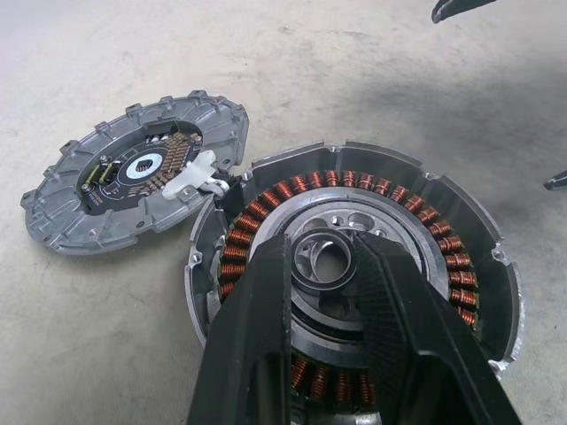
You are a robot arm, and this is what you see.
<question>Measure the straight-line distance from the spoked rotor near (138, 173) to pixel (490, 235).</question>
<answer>123 mm</answer>
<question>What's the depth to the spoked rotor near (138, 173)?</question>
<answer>135 mm</answer>
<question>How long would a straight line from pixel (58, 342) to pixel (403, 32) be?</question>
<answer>240 mm</answer>
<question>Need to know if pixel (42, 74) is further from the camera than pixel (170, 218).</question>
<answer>Yes</answer>
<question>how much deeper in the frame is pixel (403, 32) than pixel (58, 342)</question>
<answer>107 mm</answer>
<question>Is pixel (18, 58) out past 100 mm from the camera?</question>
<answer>Yes</answer>
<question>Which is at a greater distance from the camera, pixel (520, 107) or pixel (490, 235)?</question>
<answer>Pixel (520, 107)</answer>
